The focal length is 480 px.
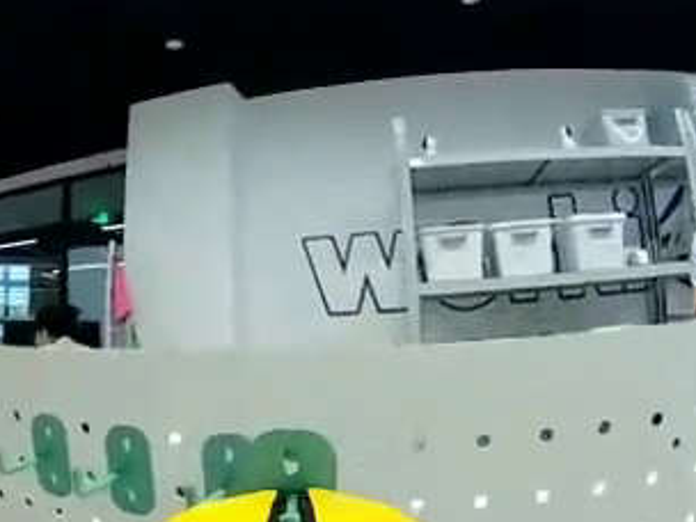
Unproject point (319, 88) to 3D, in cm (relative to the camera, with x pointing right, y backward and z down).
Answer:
(-16.0, -291.8, -108.7)

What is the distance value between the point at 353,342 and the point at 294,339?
33.9cm

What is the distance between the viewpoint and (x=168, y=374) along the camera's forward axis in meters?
0.20

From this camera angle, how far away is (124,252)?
8.877 feet

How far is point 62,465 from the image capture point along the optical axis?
0.652ft

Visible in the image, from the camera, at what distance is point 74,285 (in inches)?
135.39

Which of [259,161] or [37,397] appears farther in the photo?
[259,161]

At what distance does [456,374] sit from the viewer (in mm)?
180

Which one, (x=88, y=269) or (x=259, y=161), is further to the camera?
(x=88, y=269)

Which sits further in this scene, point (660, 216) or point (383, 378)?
point (660, 216)

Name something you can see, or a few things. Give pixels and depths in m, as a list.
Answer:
- green hook (291, 463): 0.118 m

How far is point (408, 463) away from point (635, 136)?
2.57m

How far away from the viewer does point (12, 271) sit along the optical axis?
139.63 inches

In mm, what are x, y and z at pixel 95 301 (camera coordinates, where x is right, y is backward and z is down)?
(-1950, -3393, 313)

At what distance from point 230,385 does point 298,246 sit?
2608mm

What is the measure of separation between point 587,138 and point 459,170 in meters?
0.90

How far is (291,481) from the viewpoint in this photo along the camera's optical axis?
11.6cm

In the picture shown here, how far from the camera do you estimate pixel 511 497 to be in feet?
0.56
